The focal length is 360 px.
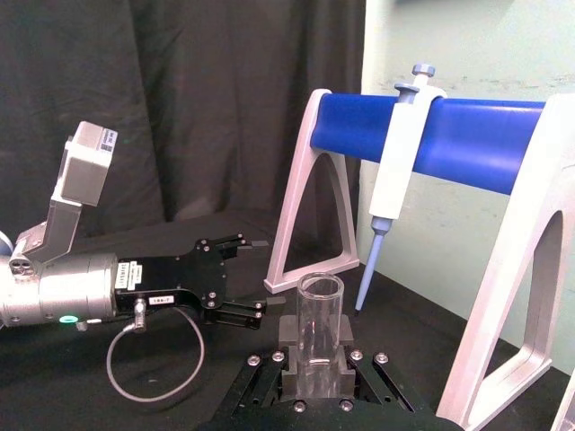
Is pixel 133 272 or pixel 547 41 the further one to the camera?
pixel 547 41

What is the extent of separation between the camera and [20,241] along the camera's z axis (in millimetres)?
268

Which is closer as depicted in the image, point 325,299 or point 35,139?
point 325,299

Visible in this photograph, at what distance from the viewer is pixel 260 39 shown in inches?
28.82

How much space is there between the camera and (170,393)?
316mm

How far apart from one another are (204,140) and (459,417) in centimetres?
65.2

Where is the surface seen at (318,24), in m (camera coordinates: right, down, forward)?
(0.068, -0.412, 0.755)

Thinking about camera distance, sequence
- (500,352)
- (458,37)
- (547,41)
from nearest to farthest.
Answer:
(500,352)
(547,41)
(458,37)

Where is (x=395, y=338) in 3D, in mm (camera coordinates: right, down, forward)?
(132, 148, 428)

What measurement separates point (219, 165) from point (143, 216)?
0.642 ft

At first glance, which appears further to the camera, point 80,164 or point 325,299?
point 80,164

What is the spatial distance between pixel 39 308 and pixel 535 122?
1.309 feet

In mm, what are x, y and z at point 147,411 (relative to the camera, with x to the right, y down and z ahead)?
(-129, 182, 326)

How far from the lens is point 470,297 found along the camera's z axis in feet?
2.54

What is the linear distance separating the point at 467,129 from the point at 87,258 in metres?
0.34

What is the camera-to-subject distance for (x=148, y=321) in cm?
44.6

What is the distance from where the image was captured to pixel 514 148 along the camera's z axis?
260 mm

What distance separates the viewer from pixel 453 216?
764 mm

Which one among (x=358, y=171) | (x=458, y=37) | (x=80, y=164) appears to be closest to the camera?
(x=80, y=164)

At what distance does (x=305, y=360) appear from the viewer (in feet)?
0.47

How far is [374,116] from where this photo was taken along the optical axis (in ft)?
1.24

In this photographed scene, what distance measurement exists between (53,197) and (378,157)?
0.29 meters

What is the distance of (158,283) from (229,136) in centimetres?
51.9
